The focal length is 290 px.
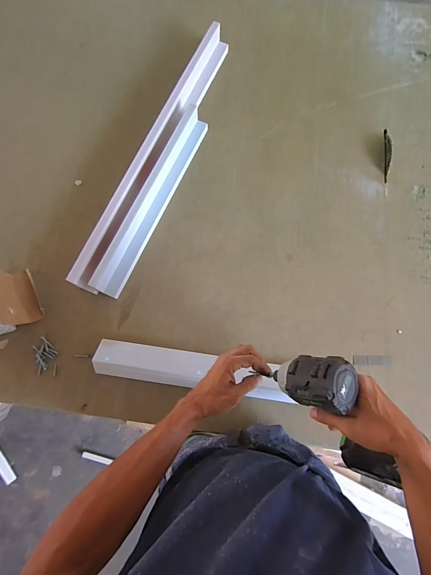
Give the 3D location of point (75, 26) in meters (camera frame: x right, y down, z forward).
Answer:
(-0.378, -0.704, 0.795)

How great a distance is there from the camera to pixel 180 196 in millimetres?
716

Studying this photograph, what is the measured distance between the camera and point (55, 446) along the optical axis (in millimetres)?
1282

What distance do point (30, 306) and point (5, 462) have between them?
1.049 m

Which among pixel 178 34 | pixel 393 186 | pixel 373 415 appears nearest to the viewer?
pixel 373 415

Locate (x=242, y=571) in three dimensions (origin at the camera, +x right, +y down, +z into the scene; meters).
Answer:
(0.022, 0.233, 0.241)

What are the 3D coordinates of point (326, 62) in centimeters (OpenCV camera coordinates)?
(29.8, -60.6, 79.3)

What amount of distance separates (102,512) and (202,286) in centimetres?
43.0

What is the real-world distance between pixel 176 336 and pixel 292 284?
11.18 inches

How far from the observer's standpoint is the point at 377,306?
0.656 metres

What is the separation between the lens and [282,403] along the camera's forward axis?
613 mm

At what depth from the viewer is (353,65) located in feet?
2.585

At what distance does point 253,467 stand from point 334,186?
0.634 meters

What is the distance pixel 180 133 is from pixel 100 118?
0.222m

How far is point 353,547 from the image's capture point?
0.304 m

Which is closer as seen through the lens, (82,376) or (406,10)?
(82,376)

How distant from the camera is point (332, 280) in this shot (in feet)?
2.196

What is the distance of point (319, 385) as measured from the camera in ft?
1.193

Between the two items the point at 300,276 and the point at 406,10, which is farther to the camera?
the point at 406,10

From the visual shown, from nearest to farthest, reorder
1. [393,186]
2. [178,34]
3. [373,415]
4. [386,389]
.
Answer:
[373,415] → [386,389] → [393,186] → [178,34]

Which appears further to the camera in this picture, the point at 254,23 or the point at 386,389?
the point at 254,23

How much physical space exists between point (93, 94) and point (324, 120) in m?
0.595

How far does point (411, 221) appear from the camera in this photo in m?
0.699
